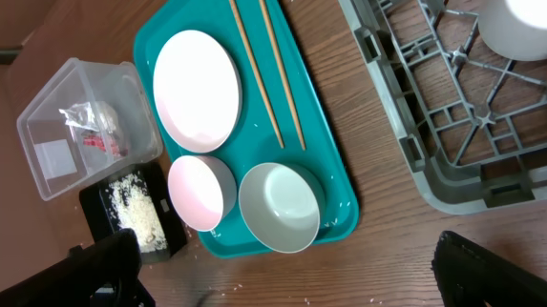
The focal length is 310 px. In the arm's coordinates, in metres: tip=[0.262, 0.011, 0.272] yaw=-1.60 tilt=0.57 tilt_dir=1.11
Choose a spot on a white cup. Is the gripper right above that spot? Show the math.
White cup: pixel (541, 8)
Where the gripper would land: (398, 140)
Offset right in the image ≈ 0.074 m
Offset up in the image ≈ 0.089 m
Image right, in the arm's axes = (cos(yaw), sin(yaw)) = (cos(-1.60), sin(-1.60)) = (-0.029, -1.000)
Image up, in the arm's axes = (-sin(yaw), cos(yaw)) = (1.000, -0.029)
Move = offset right × image right + offset up × image up = 0.074 × (-0.029, -1.000) + 0.089 × (1.000, -0.029) = (0.087, -0.077) m
Target = tip + move = (0.262, 0.011) + (0.087, -0.077) = (0.349, -0.066) m
Length of the move = √(0.087² + (-0.077)²) = 0.116 m
Lined up (within 0.02 m)? 0.116 ≥ 0.02, so no
